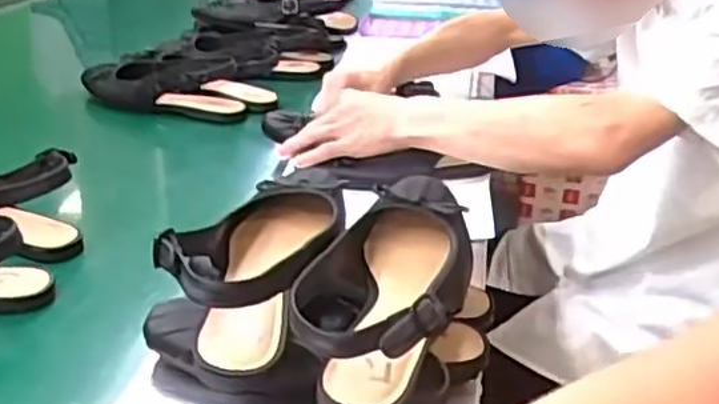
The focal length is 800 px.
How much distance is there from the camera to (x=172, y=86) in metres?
1.177

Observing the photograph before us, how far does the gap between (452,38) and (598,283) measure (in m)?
0.357

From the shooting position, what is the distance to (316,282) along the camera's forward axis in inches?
22.27

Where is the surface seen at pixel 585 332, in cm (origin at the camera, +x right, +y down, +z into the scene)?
(26.6, 15.4, 94.1)

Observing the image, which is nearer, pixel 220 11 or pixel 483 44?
pixel 483 44

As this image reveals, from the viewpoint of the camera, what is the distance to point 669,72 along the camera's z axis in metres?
0.697

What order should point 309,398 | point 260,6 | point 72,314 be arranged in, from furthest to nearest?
point 260,6
point 72,314
point 309,398

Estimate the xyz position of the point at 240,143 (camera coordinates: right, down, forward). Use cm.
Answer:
(-17.6, -8.6, 116.9)

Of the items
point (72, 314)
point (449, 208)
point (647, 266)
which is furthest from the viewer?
point (647, 266)

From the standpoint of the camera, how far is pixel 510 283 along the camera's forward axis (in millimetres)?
1113

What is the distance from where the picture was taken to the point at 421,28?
1.639m

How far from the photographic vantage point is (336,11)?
1.535 m

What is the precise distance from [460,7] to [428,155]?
1055 millimetres

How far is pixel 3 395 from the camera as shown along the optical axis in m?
0.597

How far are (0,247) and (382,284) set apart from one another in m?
0.322

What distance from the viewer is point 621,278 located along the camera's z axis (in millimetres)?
943

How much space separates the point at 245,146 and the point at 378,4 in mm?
745

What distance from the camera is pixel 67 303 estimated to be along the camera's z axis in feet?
2.298

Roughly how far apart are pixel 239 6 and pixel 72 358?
1.006m

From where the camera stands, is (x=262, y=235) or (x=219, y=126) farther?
(x=219, y=126)

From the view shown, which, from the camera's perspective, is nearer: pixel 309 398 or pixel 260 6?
pixel 309 398

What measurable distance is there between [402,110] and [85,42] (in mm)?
2131

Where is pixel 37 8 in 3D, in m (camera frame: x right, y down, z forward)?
(-0.998, -0.599, 2.448)
